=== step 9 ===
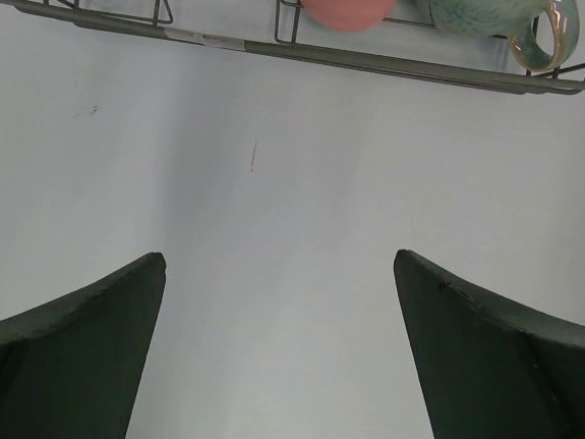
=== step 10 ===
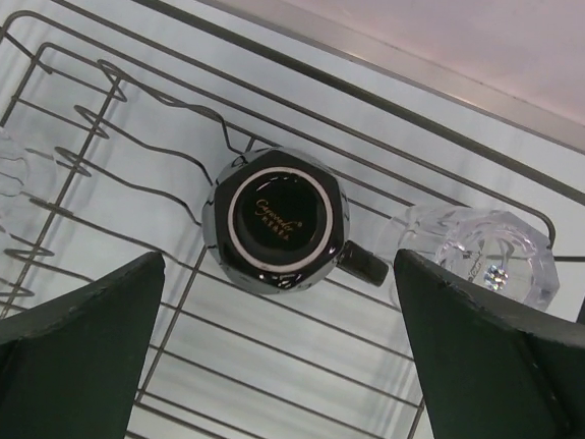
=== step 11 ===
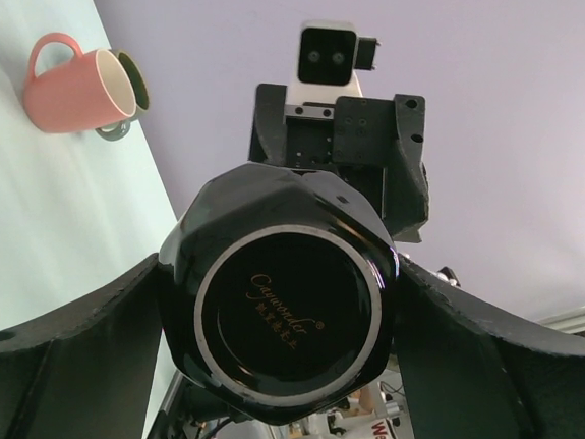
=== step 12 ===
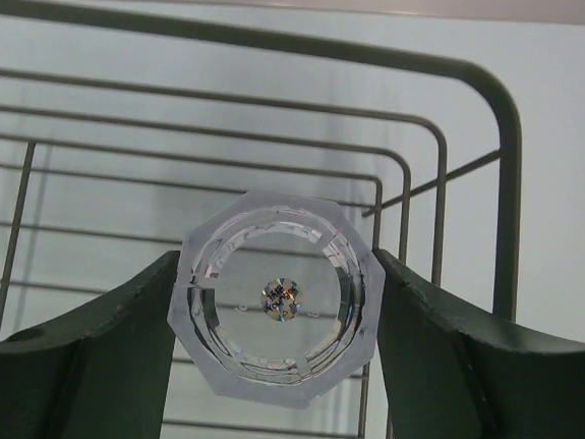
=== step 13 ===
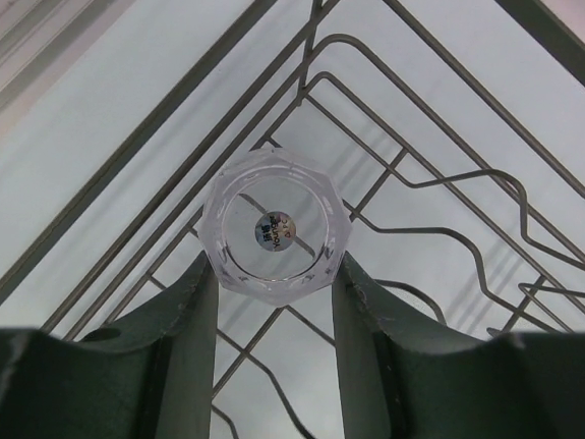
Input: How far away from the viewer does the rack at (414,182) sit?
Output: 23.2 cm
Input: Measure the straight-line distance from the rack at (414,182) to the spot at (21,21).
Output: 23.1 cm
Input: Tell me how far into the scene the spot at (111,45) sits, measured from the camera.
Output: 20.6 cm
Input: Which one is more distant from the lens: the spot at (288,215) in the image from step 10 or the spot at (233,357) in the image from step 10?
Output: the spot at (233,357) in the image from step 10
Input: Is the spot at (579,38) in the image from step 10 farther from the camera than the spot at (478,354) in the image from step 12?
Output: yes
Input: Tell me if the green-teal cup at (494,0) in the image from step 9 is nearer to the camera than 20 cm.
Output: no
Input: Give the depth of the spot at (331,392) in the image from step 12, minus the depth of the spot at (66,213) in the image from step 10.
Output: -6.8 cm
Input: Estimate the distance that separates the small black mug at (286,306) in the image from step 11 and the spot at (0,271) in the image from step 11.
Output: 35.1 cm
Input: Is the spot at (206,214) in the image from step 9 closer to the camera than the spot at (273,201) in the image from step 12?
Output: no
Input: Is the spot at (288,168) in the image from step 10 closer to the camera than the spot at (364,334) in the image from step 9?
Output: yes
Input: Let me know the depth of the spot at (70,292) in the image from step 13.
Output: 20.2 cm
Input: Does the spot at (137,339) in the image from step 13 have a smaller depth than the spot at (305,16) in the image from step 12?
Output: yes
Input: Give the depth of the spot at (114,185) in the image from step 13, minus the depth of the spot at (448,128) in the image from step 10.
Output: -12.3 cm
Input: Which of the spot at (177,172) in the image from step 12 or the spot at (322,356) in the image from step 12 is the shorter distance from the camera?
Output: the spot at (322,356) in the image from step 12
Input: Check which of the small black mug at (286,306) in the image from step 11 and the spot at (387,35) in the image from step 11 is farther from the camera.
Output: the spot at (387,35) in the image from step 11
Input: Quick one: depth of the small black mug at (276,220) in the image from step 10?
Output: 18.1 cm
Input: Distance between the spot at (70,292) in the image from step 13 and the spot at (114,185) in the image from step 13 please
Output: 5.9 cm
